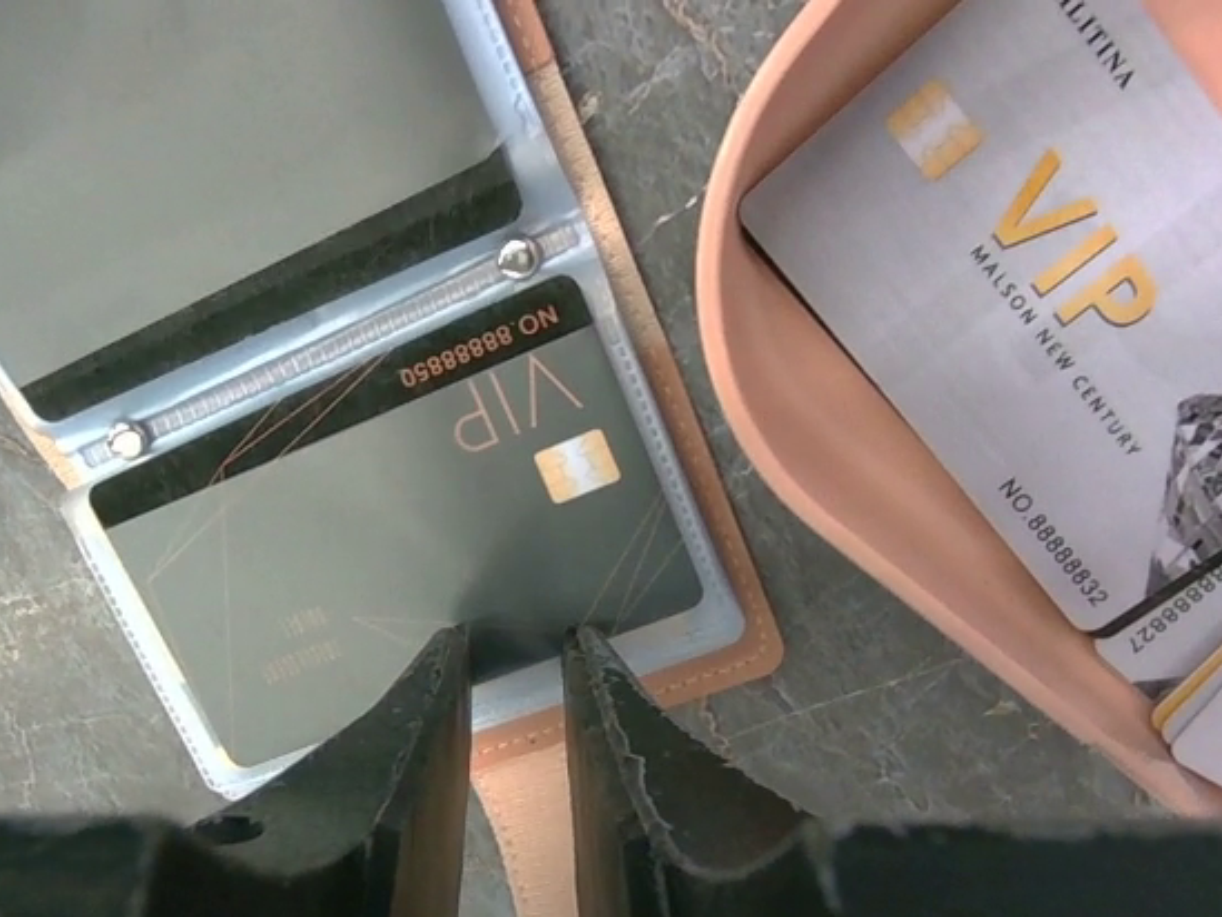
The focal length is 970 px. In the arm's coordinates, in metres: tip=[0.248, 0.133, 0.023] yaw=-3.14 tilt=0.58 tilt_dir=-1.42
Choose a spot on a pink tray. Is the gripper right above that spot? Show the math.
Pink tray: at (742, 357)
Where the gripper would land: (523, 618)
Error right in the image: about 0.030 m
Error up in the image: about 0.047 m
Image right, in the arm's axes = (cos(yaw), sin(yaw)) = (cos(-3.14), sin(-3.14)) = (-1.000, -0.002)
Image up, in the arm's axes = (-sin(yaw), cos(yaw)) = (0.002, -1.000)
Move = error right * image right + error up * image up = 0.030 * (-1.000, -0.002) + 0.047 * (0.002, -1.000) = (-0.030, -0.047) m
Target = tip + move = (0.248, 0.133) + (-0.030, -0.047) = (0.218, 0.086) m
Length of the move = sqrt((-0.030)^2 + (-0.047)^2) = 0.056 m
Lined up (within 0.02 m)? 0.056 >= 0.02, so no
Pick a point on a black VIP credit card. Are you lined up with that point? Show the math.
Black VIP credit card: at (390, 524)
Where the gripper would land: (523, 618)
Error right in the image: about -0.021 m
Error up in the image: about 0.016 m
Image right, in the arm's axes = (cos(yaw), sin(yaw)) = (cos(-3.14), sin(-3.14)) = (-1.000, -0.002)
Image up, in the arm's axes = (-sin(yaw), cos(yaw)) = (0.002, -1.000)
Move = error right * image right + error up * image up = -0.021 * (-1.000, -0.002) + 0.016 * (0.002, -1.000) = (0.021, -0.016) m
Target = tip + move = (0.248, 0.133) + (0.021, -0.016) = (0.269, 0.117) m
Length of the move = sqrt(0.021^2 + (-0.016)^2) = 0.026 m
Lined up (within 0.02 m)? 0.026 >= 0.02, so no
